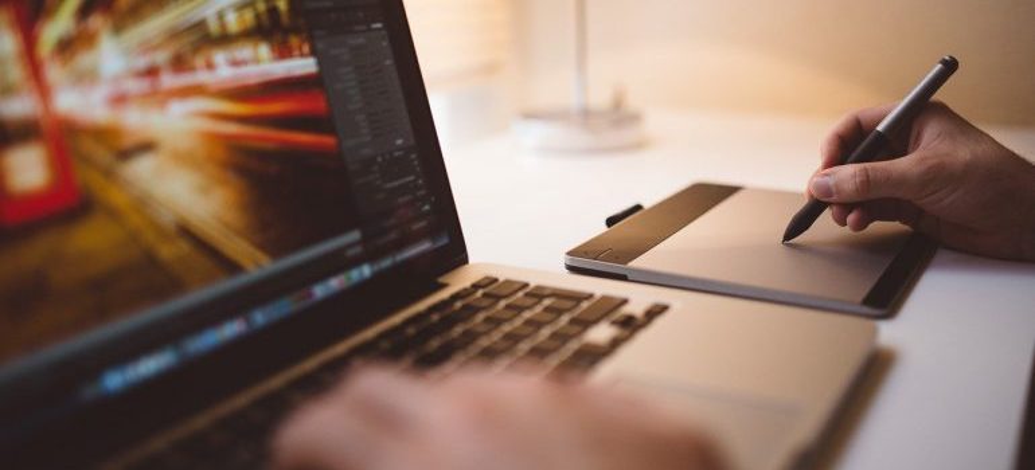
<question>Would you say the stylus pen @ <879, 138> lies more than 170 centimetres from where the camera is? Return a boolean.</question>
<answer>false</answer>
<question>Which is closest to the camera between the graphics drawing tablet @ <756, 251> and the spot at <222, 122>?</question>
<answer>spot at <222, 122></answer>
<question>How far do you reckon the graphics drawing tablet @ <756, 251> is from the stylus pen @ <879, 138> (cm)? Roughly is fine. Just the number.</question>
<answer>11</answer>
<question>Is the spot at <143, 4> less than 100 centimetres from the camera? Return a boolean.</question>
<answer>true</answer>
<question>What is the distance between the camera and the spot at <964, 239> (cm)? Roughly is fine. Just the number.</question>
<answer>69</answer>
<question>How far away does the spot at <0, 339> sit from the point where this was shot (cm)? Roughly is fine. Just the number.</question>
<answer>47</answer>
